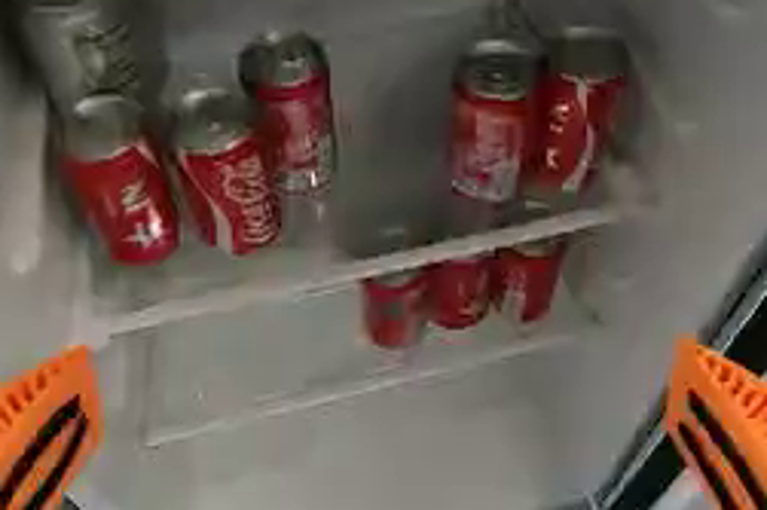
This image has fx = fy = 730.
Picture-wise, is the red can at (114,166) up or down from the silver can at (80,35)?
down
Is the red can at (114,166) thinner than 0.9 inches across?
no
